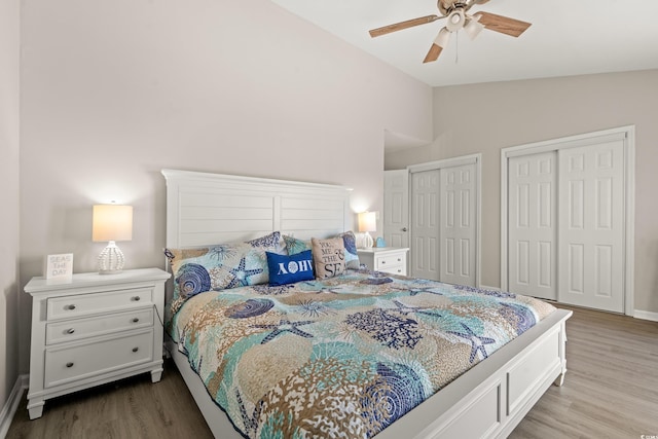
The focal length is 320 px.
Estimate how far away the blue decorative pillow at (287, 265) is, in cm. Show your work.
Edges: (267, 267), (313, 267)
Physical size ≈ 35.1 cm
Size in the image = 313 − 267 = 46 px
Distance from the camera = focal length × physical size ÷ size in the image = 320 × 35.1 ÷ 46 = 244.2 cm
